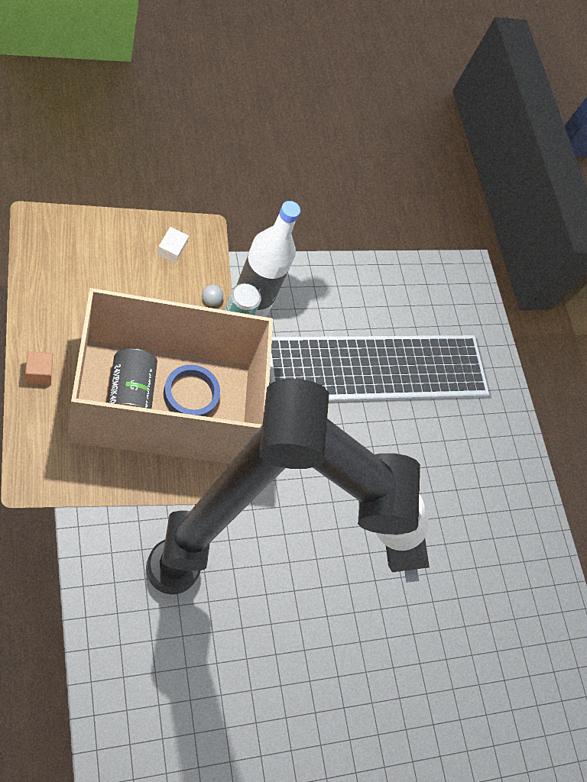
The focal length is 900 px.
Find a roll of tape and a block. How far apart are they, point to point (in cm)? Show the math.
Roll of tape: pixel (198, 373), depth ~ 158.3 cm
Block: pixel (173, 245), depth ~ 166.7 cm
Difference across the image ~ 24.7 cm
Depth difference = 166.7 - 158.3 = 8.4 cm
Straight-line distance = sqrt(difference across the image**2 + depth difference**2) = sqrt(24.7**2 + 8.4**2) = 26.1 cm
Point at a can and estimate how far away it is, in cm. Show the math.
Location: (133, 378)
Edges: (112, 374), (154, 380)
Size in pixels = sqrt((154 - 112)**2 + (380 - 374)**2) = 42 px
Physical size ~ 7.1 cm
Depth = focal length * physical size / size in pixels = 900 * 7.1 / 42 = 152.1 cm
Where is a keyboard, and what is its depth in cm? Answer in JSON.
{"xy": [383, 366], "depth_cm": 168.9}
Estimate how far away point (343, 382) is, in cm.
165.2
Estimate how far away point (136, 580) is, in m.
1.424
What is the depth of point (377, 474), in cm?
93.3
